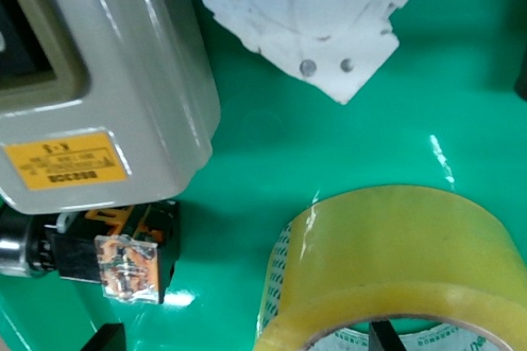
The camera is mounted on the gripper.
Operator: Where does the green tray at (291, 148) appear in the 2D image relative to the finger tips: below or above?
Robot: The green tray at (291, 148) appears above the finger tips in the 2D image.
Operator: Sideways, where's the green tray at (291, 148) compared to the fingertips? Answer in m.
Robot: 0.016 m to the right, approximately.
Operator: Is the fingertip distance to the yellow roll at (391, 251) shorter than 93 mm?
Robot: yes
